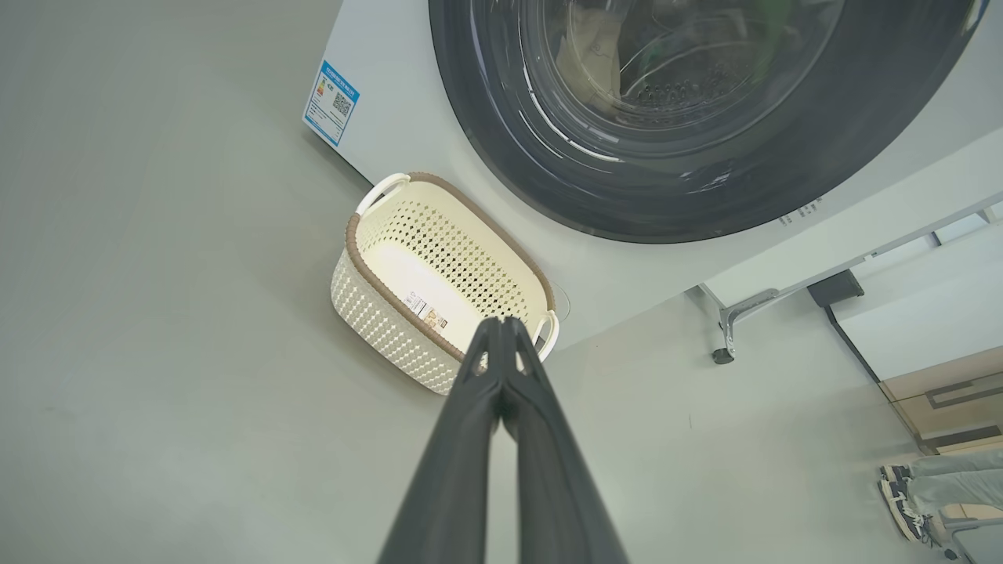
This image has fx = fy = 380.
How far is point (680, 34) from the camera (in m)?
0.401
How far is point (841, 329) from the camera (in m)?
3.074
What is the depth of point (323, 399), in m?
0.442
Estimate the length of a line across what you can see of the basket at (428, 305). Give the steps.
Physical size ~ 24.7 cm
Opposite edges: (383, 354), (500, 228)
Apparent size = sqrt((500 - 383)**2 + (354 - 228)**2) = 172 px
